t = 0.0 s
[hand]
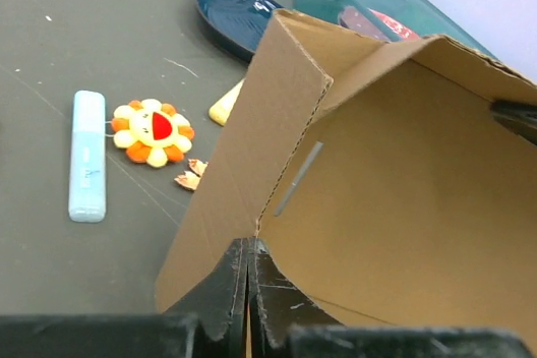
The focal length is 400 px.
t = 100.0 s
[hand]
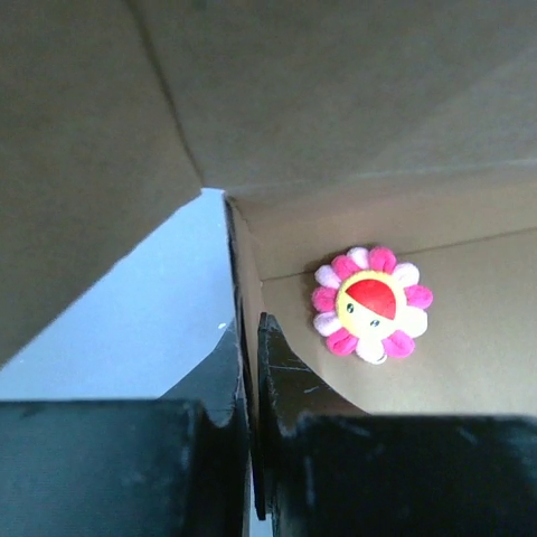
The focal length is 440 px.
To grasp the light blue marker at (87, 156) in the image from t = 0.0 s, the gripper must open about 0.023 m.
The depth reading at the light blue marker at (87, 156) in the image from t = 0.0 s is 0.283 m.
